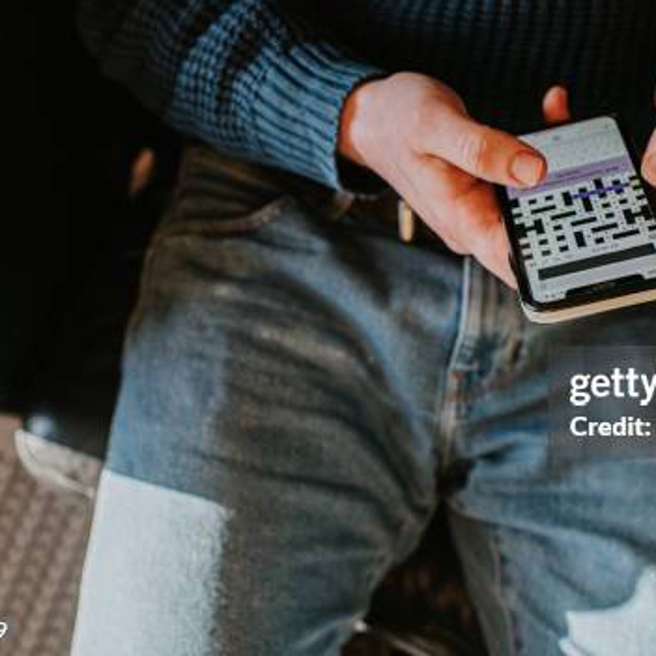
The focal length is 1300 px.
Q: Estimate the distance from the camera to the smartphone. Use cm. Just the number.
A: 70.9
